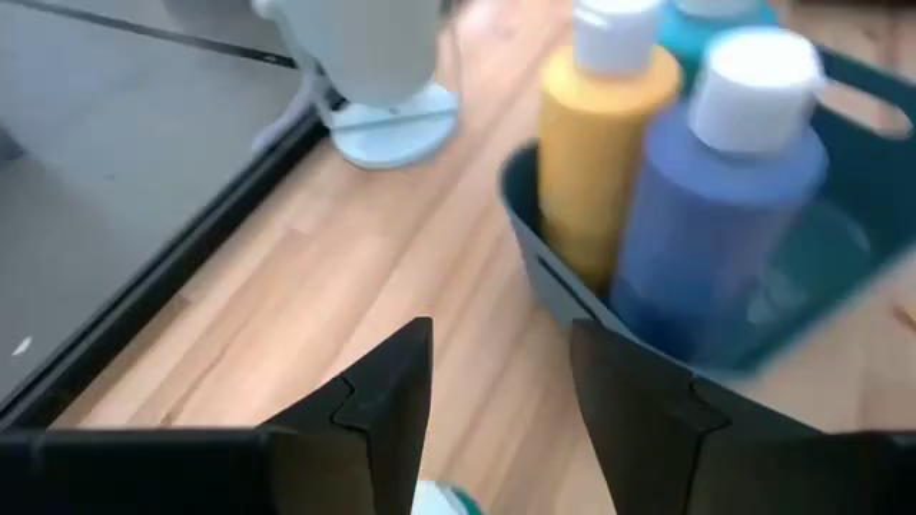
[request] To move the small teal bottle @ x=697, y=20 away from the middle of the image, do I slide it right or left?
[reply] Right.
[request] Should the operator aim the camera further right or left to frame the white cap @ x=762, y=76 in the middle?
[reply] Right.
[request] Which side of the image centre is crowded by the small teal bottle @ x=697, y=20, left or right?
[reply] Right.
